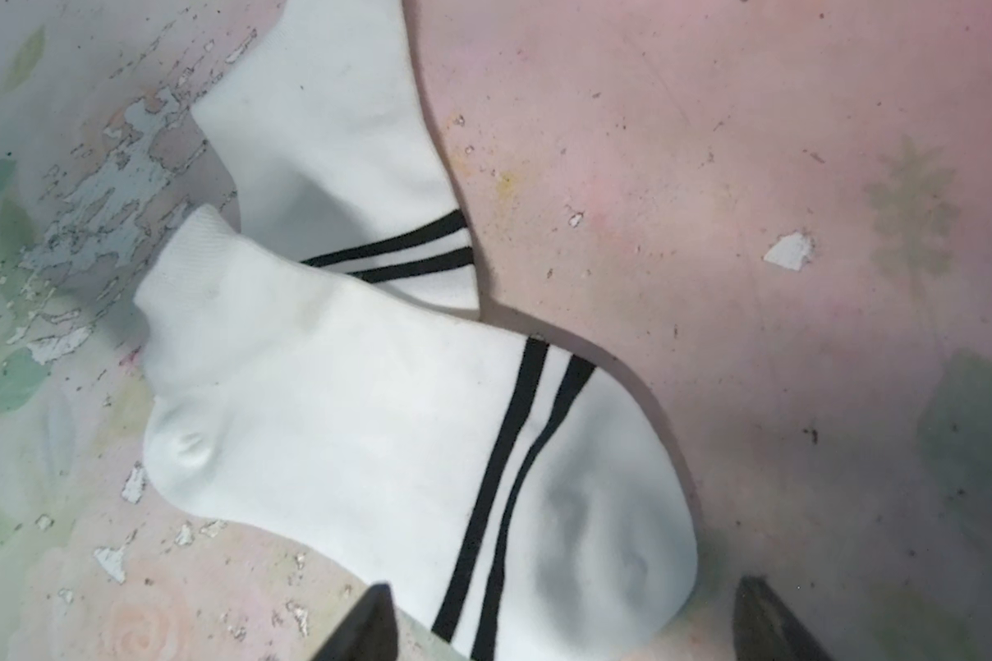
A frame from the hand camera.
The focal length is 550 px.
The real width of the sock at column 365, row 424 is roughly 0.078 m.
